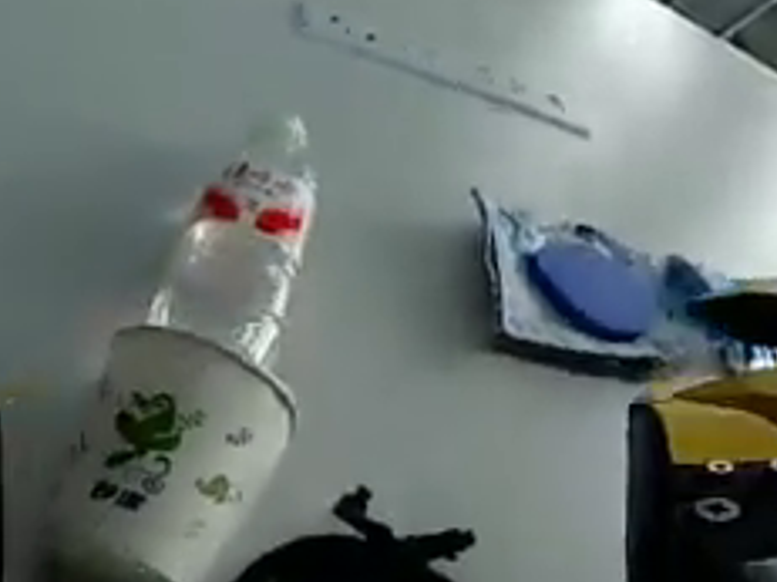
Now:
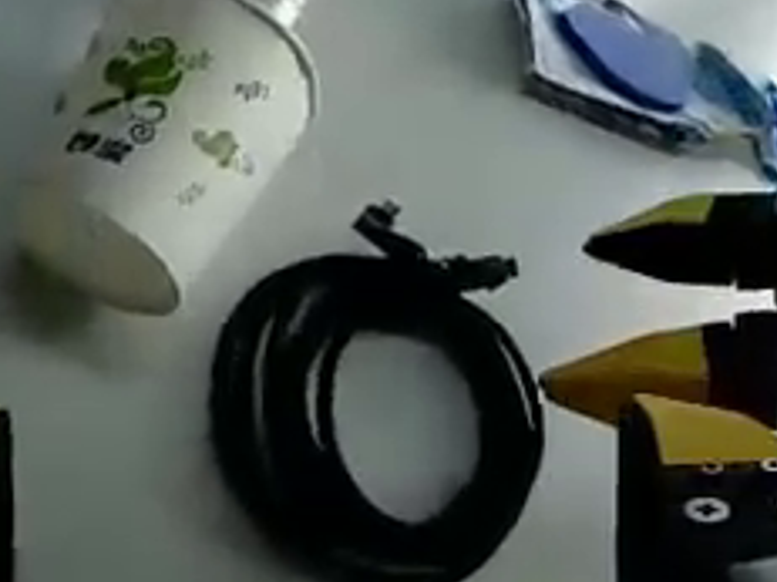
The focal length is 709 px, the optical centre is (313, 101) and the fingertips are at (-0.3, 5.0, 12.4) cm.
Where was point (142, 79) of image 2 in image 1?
[150, 435]
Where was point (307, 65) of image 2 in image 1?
[287, 399]
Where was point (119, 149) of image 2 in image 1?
[135, 499]
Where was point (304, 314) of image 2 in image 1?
out of view
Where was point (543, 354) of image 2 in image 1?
out of view
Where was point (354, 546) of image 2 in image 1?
out of view
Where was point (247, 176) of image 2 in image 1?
[238, 503]
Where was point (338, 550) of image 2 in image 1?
out of view
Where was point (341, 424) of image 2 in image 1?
out of view
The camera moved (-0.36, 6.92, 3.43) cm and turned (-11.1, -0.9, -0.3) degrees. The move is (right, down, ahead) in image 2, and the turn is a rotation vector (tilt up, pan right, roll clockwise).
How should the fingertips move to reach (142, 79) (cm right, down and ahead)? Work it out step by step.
Match in image 1: (150, 435)
Lens distortion: too large to triangulate
Estimated depth ≈ 18.2 cm
Right of the camera = (x - centre x) × depth / focal length = (142 - 313) × 18.2 / 709 = -4.4 cm
Down from the camera = (y - centre y) × depth / focal length = (79 - 101) × 18.2 / 709 = -0.6 cm
Offset = (right, down, depth) - fingertips = (-4.4, -0.6, 18.2) - (-0.3, 5.0, 12.4) = (-4.1, -5.6, 5.8) cm
If I closed now, would that point be between the fingertips? no
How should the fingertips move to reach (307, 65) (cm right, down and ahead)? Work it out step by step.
Match in image 1: (287, 399)
Lens distortion: too large to triangulate
Estimated depth ≈ 21.4 cm
Right of the camera = (x - centre x) × depth / focal length = (307 - 313) × 21.4 / 709 = -0.2 cm
Down from the camera = (y - centre y) × depth / focal length = (65 - 101) × 21.4 / 709 = -1.1 cm
Offset = (right, down, depth) - fingertips = (-0.2, -1.1, 21.4) - (-0.3, 5.0, 12.4) = (0.1, -6.1, 9.0) cm
If I closed now, would that point be between the fingertips? no
